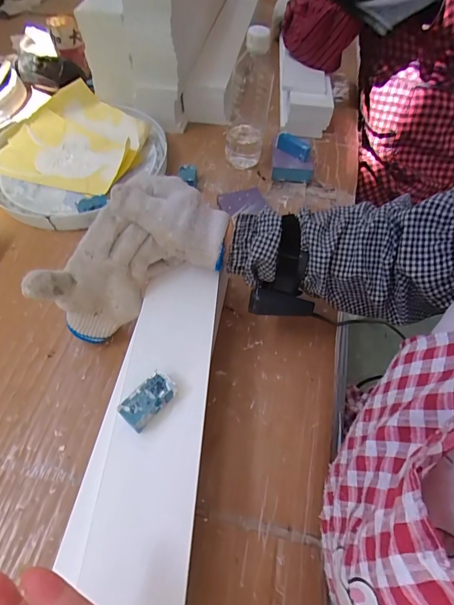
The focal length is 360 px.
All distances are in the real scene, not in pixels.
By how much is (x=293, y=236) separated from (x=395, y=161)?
0.57 metres

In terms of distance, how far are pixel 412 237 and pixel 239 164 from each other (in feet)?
1.41

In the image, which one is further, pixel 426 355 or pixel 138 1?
pixel 138 1

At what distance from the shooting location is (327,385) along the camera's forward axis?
43.6cm

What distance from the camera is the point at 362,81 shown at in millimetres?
802

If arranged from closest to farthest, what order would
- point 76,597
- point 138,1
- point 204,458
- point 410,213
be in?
point 76,597
point 410,213
point 204,458
point 138,1

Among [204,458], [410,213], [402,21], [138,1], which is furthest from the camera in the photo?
[402,21]

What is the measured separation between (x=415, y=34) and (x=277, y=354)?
0.62m

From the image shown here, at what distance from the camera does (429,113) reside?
28.15 inches

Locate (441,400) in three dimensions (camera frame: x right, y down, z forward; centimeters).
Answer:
(12.9, 5.9, 21.5)

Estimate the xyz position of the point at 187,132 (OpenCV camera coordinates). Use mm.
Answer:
(-79, -340, 713)

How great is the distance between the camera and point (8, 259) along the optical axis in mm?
542

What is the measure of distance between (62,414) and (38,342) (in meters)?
0.10

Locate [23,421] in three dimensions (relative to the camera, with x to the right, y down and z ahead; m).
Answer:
(-0.232, 0.136, 0.409)

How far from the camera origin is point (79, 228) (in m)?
0.57

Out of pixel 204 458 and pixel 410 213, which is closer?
pixel 410 213

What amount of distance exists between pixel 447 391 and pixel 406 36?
71.2 cm

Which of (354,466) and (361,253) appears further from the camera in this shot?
(361,253)

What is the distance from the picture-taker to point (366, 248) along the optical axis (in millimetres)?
347

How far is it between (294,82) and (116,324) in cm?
61.2

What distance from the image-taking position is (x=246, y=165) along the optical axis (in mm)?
662

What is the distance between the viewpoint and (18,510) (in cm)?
36.1

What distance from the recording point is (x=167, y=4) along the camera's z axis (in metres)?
0.55
